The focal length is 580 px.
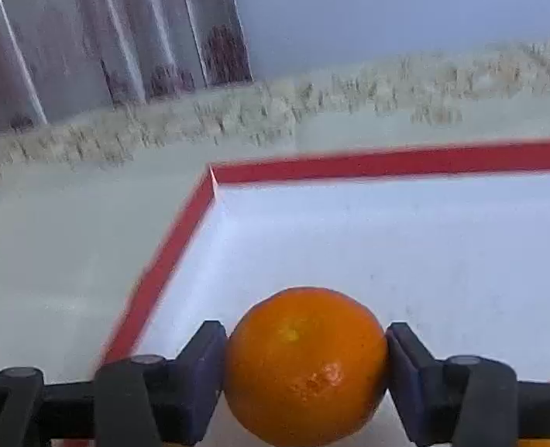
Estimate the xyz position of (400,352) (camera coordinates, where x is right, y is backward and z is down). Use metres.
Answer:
(0.027, -0.124, 0.029)

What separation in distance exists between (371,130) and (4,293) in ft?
0.853

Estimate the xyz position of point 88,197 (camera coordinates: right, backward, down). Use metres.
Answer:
(-0.129, -0.387, -0.017)

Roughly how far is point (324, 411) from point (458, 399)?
36 millimetres

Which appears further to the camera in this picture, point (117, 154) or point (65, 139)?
point (65, 139)

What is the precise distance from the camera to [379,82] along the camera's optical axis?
45.6 centimetres

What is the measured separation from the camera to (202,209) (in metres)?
0.305

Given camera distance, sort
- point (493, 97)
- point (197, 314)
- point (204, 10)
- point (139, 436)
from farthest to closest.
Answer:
point (204, 10) → point (493, 97) → point (197, 314) → point (139, 436)

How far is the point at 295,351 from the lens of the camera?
128 millimetres

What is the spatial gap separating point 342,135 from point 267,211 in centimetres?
10.5

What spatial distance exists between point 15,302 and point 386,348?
243 mm

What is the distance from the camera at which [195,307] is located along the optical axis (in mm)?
273

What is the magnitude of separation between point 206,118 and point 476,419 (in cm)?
40.3

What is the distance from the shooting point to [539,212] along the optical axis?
276mm

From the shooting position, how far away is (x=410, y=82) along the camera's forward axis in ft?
1.474

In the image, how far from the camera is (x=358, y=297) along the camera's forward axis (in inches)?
10.23

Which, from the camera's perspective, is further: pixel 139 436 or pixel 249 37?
pixel 249 37

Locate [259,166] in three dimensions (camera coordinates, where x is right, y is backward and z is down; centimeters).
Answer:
(-0.8, -31.4, -3.1)

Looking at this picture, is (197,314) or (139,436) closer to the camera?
(139,436)

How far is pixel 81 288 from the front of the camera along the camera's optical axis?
1.000ft

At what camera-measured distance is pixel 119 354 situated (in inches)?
8.61

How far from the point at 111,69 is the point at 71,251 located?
2.437ft

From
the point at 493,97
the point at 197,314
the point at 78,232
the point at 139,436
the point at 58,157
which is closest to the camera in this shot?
the point at 139,436
